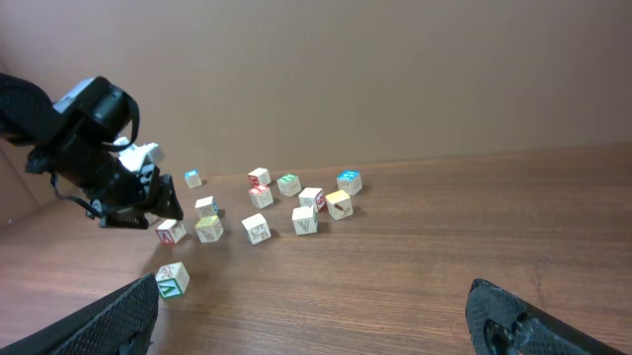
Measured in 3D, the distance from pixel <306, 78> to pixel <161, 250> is 38.7 centimetres.
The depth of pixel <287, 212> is 52.4 centimetres.
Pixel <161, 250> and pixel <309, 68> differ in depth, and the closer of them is pixel <161, 250>.
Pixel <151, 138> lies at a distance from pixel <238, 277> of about 52.4 centimetres.
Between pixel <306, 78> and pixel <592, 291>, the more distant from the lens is pixel <306, 78>.
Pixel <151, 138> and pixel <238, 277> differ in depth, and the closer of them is pixel <238, 277>.
